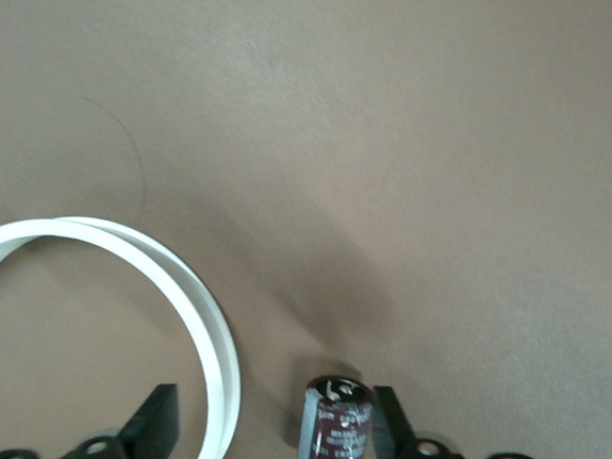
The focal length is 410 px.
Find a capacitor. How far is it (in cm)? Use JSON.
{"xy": [334, 438], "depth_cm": 17.2}
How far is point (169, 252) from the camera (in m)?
0.20
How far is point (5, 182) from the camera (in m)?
0.21
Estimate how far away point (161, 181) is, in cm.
19.6
